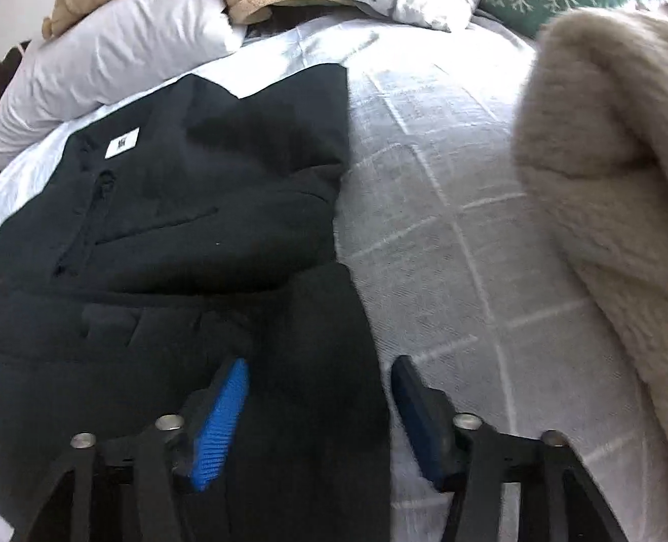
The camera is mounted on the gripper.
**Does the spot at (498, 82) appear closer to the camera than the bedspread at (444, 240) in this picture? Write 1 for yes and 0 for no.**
0

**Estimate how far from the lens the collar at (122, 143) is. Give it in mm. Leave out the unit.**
328

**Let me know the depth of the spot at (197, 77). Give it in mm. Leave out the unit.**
318

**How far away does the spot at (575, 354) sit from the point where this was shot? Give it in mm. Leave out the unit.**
115

